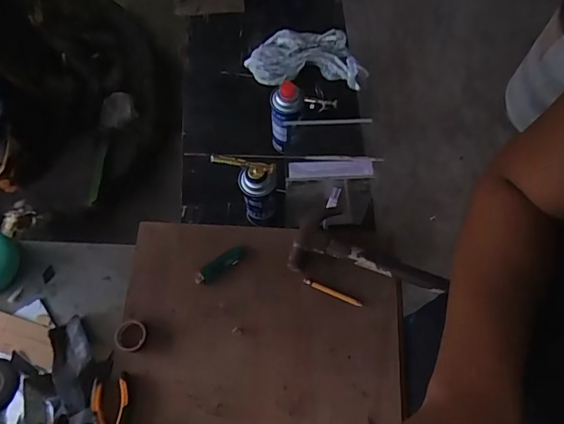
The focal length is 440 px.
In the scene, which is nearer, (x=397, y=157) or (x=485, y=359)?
(x=485, y=359)

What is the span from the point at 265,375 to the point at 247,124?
1.766ft

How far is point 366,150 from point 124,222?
0.830m

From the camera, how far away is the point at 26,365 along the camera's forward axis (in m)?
0.668

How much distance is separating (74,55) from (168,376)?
1.316 metres

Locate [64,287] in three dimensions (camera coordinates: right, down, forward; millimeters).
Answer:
(-341, 119, 720)

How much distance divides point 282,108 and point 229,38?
1.319 feet

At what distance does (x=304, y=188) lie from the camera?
0.754 meters

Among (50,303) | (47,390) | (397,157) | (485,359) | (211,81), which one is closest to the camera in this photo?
(485,359)

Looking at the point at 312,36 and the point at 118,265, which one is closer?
the point at 118,265

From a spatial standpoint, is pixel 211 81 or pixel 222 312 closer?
pixel 222 312

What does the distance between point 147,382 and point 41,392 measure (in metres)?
0.141

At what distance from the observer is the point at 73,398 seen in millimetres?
629

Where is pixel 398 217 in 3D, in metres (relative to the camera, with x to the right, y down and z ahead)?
(0.411, 0.018, 1.539)

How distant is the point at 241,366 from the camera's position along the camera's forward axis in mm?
654

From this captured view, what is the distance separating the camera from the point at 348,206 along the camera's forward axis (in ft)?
2.723

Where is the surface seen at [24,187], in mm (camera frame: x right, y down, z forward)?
(-775, -75, 1387)

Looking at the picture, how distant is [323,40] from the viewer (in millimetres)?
1062

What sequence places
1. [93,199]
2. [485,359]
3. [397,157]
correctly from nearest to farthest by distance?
[485,359], [93,199], [397,157]

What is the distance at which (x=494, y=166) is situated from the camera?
1.285 ft

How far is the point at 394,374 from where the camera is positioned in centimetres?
64.4

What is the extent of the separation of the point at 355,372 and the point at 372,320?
0.081 m

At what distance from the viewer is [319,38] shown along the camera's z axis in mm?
1059
